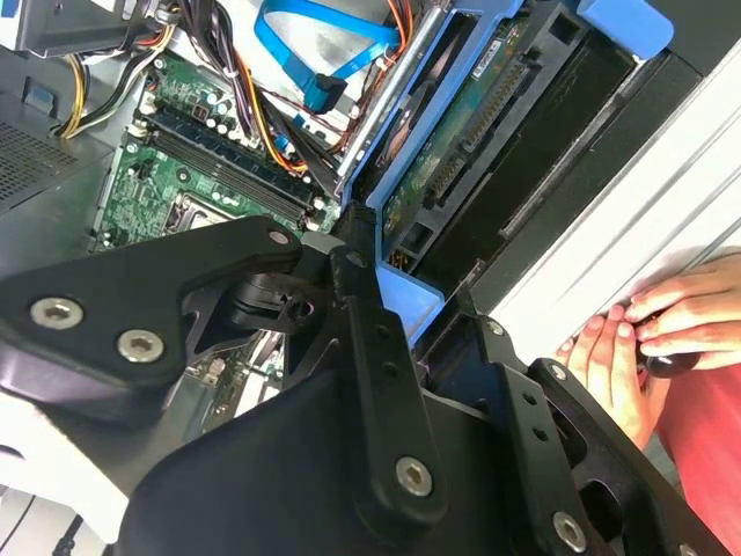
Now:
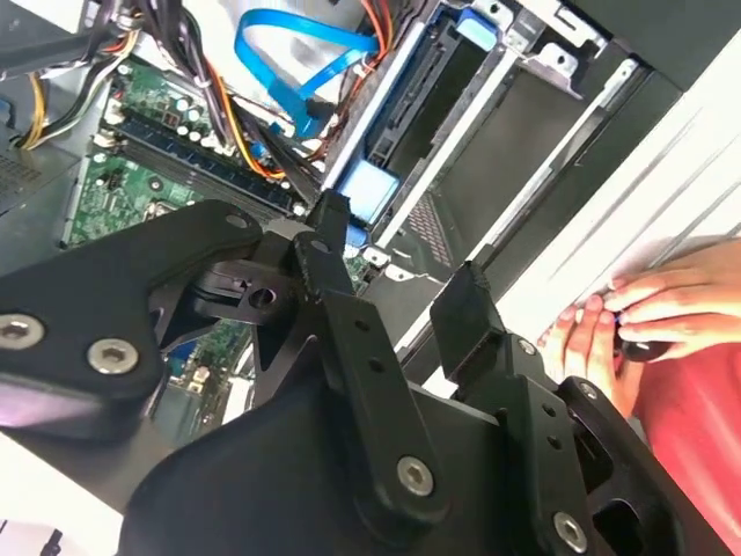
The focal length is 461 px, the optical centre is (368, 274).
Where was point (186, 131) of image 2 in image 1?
[215, 124]
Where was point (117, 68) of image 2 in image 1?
[153, 62]
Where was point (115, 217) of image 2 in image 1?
[143, 206]
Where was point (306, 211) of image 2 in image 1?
[326, 207]
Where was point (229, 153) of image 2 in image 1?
[254, 145]
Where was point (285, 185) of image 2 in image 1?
[307, 180]
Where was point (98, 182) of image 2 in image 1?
[130, 171]
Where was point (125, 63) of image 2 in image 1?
[161, 57]
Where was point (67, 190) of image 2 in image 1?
[101, 179]
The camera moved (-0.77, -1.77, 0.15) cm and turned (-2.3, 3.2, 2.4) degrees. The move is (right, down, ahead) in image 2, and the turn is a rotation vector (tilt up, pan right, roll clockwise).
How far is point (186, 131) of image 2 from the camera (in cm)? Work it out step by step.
Match in image 1: (215, 124)
Lens distortion: small
Without the rotation = (215, 124) rotated by (2.3, -3.2, -2.4) degrees = (177, 107)
Parallax in y = 107 − 131 = -24 px
Pixels from centre = 107 − 274 = -167 px
Depth = (focal length × move down − pixels from centre × move ahead) ÷ parallax = (461 × (-1.77) − (-167) × 0.15) ÷ (-24) = (-815.97 − (-25.05)) ÷ (-24) = -790.92 ÷ (-24) = 33.0 cm
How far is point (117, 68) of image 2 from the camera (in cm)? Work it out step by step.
Match in image 1: (153, 62)
Lens distortion: small
Without the rotation = (153, 62) rotated by (2.3, -3.2, -2.4) degrees = (107, 43)
Parallax in y = 43 − 68 = -25 px
Pixels from centre = 43 − 274 = -231 px
Depth = (focal length × move down − pixels from centre × move ahead) ÷ parallax = (461 × (-1.77) − (-231) × 0.15) ÷ (-25) = (-815.97 − (-34.65)) ÷ (-25) = -781.32 ÷ (-25) = 31.3 cm
